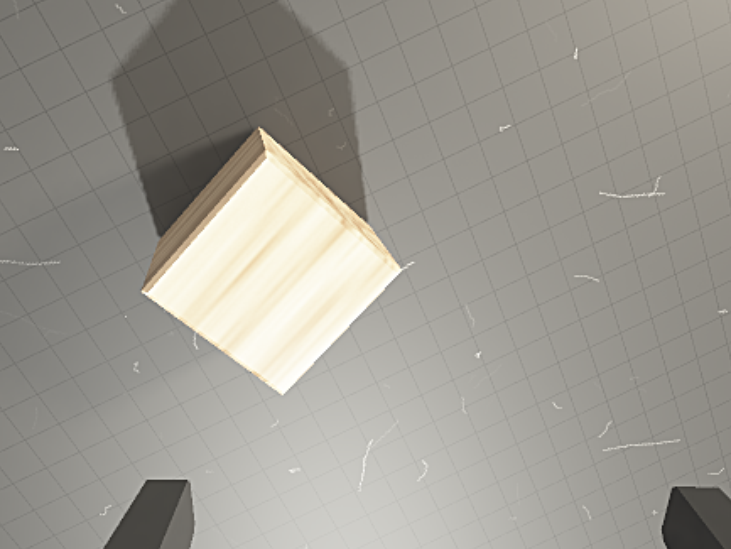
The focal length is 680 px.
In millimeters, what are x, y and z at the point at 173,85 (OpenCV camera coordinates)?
(-61, -60, 213)

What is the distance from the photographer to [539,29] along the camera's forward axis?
9.01 inches

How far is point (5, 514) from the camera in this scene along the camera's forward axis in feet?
0.823

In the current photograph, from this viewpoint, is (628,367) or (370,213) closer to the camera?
(370,213)

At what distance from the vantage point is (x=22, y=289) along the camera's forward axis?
225mm

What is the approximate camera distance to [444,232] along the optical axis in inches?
9.70

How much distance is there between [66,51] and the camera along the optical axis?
8.04 inches

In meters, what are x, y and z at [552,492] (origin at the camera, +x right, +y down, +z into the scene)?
(0.081, 0.094, 0.295)

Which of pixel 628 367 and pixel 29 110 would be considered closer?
pixel 29 110

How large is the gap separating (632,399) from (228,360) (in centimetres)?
16.7

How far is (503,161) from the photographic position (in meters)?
0.242

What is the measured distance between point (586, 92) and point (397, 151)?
6.9 centimetres

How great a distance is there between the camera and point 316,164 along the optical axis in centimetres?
23.0

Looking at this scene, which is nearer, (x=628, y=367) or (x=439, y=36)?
(x=439, y=36)

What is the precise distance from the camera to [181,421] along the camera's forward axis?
25.2 cm

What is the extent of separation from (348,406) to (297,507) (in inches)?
1.95

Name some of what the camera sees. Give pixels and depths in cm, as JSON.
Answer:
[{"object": "cube", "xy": [269, 264], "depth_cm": 18.5}]

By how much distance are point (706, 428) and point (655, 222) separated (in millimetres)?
102
